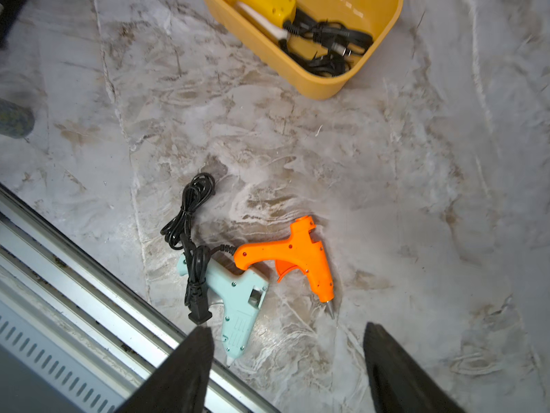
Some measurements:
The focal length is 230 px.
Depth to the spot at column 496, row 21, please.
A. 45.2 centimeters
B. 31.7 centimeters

B.

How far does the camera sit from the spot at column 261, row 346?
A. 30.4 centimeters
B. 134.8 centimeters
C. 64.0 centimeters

A.

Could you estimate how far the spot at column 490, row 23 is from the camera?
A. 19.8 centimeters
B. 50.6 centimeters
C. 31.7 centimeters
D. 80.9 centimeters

C.

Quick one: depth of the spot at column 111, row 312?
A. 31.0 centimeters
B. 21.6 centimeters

A.

